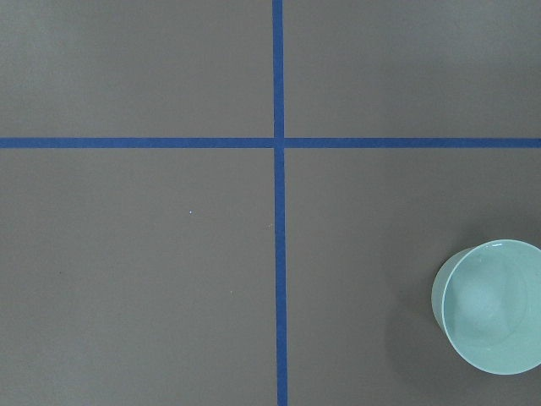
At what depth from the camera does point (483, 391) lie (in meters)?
0.40

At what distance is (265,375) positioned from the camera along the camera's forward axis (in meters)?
0.39

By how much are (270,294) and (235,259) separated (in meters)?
0.05

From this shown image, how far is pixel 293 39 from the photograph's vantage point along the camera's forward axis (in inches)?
15.49

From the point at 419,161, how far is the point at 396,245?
89 mm

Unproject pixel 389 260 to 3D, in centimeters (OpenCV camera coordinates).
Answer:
(11.9, 5.7, 39.5)

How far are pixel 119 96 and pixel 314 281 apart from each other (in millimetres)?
263

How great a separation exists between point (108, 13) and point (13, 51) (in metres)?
0.10

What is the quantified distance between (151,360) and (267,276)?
138 millimetres

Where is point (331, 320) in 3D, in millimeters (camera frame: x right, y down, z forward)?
(61, 115, 390)

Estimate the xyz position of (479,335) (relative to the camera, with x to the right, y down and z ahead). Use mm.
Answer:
(211, 132, 395)

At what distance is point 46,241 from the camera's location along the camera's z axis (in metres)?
0.38

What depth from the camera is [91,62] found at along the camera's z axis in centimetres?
38.2

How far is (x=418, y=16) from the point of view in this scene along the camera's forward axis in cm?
40.1

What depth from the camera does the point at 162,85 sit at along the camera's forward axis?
386 millimetres

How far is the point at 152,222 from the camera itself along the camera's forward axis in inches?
15.07

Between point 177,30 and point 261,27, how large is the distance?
3.26 inches

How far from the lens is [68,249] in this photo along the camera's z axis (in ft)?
1.24
